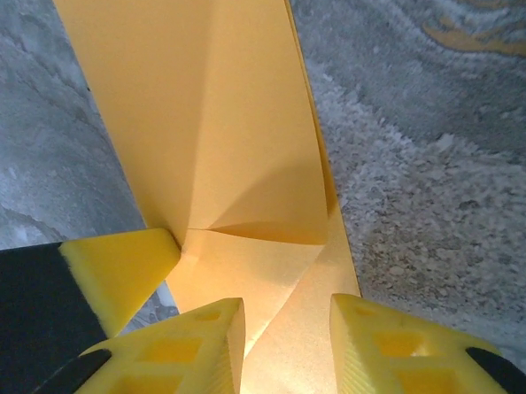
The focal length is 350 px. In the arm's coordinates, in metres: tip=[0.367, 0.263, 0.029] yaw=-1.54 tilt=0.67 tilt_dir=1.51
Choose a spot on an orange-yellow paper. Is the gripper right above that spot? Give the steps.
Orange-yellow paper: at (188, 52)
Going straight down, the gripper lands at: (311, 290)
Error right in the picture ≈ -0.040 m
Error up in the picture ≈ 0.066 m
Picture right, in the arm's axes = (cos(yaw), sin(yaw)) = (cos(-1.54), sin(-1.54)) = (0.031, -1.000)
Picture up, in the arm's axes = (-sin(yaw), cos(yaw)) = (1.000, 0.031)
Move = error right × picture right + error up × picture up = -0.040 × (0.031, -1.000) + 0.066 × (1.000, 0.031) = (0.065, 0.042) m
Goal = tip + move = (0.367, 0.263) + (0.065, 0.042) = (0.432, 0.305) m
Length of the move = √(0.065² + 0.042²) = 0.077 m
Lined up (within 0.02 m)? 0.077 ≥ 0.02, so no
